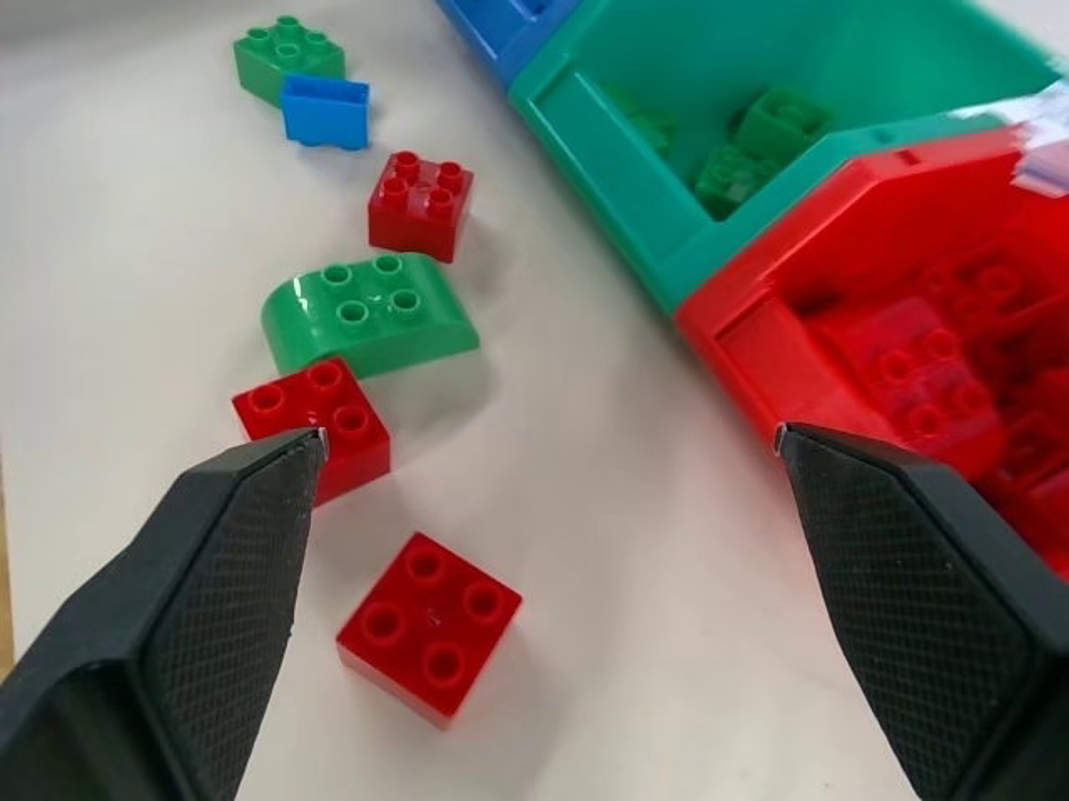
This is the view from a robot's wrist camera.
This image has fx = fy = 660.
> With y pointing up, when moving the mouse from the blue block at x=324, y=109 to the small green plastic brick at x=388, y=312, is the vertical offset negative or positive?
negative
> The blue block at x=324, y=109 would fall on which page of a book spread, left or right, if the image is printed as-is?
left
